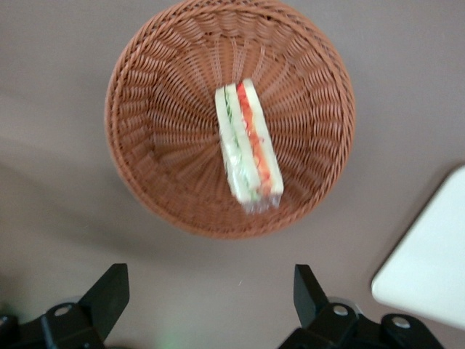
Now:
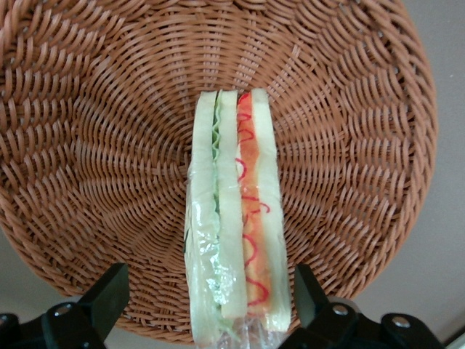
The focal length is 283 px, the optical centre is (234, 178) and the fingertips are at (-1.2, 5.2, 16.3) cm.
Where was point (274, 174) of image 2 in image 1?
[263, 122]
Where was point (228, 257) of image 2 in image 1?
[248, 164]
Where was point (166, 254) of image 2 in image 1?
[218, 191]
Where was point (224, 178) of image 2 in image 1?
[238, 130]
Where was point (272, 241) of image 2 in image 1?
[267, 154]
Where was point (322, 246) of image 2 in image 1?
[310, 162]
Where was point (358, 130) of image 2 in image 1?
[311, 86]
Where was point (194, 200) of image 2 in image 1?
[225, 144]
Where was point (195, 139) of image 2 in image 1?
[219, 115]
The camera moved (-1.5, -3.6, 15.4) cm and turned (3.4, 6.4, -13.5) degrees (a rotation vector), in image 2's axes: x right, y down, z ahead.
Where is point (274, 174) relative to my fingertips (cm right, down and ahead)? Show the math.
Match in image 1: (263, 122)
Lens distortion: small
Corrected for the turn = (263, 122) rotated by (-3.4, -6.4, 13.5) degrees = (242, 144)
Shift in x = 242 − 274 = -32 px
Pixels from centre = 242 − 234 = 8 px
Depth = (focal length × move right − pixels from centre × move ahead) / shift = (283 × (-1.5) − 8 × 15.4) / (-32) = (-424.5 − 123.2) / (-32) = -547.7 / (-32) = 17.1 cm
Right of the camera = (x − centre x) × depth / focal length = (274 − 234) × 17.1 / 283 = 2.4 cm
Down from the camera = (y − centre y) × depth / focal length = (174 − 178) × 17.1 / 283 = -0.2 cm
From the fingertips = (right, down, depth) − fingertips = (2.4, -0.2, 17.1) − (-1.2, 5.2, 16.3) = (3.6, -5.4, 0.8) cm
Between the fingers? no
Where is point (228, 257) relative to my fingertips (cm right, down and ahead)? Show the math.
Match in image 1: (248, 164)
Lens distortion: small
Corrected for the turn = (248, 164) rotated by (-3.4, -6.4, 13.5) degrees = (218, 181)
Shift in y = 181 − 257 = -76 px
Pixels from centre = 181 − 178 = 3 px
Depth = (focal length × move down − pixels from centre × move ahead) / shift = (283 × (-3.6) − 3 × 15.4) / (-76) = (-1018.8 − 46.2) / (-76) = -1065 / (-76) = 14.0 cm
Right of the camera = (x − centre x) × depth / focal length = (228 − 234) × 14.0 / 283 = -0.3 cm
Down from the camera = (y − centre y) × depth / focal length = (257 − 178) × 14.0 / 283 = 3.9 cm
From the fingertips = (right, down, depth) − fingertips = (-0.3, 3.9, 14.0) − (-1.2, 5.2, 16.3) = (0.9, -1.3, -2.3) cm
Between the fingers? maybe
